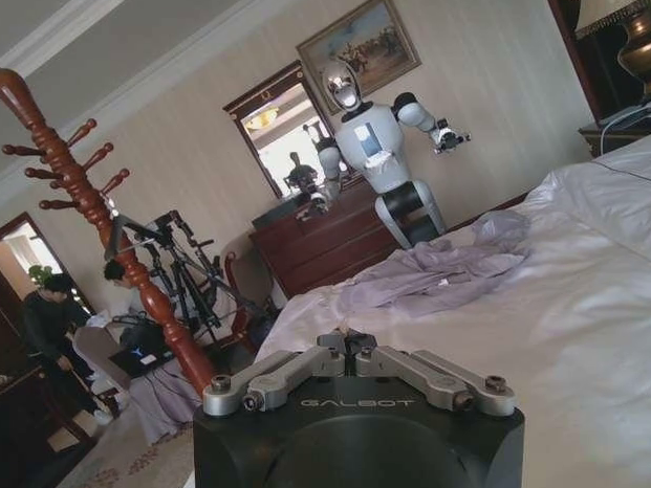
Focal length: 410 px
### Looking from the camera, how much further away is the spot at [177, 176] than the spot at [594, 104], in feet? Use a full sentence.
Depth-wise, the spot at [177, 176] exceeds the spot at [594, 104] by 2.4 ft.

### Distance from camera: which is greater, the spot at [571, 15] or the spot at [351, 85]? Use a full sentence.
Between the spot at [571, 15] and the spot at [351, 85], the greater distance from the camera belongs to the spot at [571, 15].

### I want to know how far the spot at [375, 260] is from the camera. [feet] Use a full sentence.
Measured from the camera, the spot at [375, 260] is 10.5 ft away.

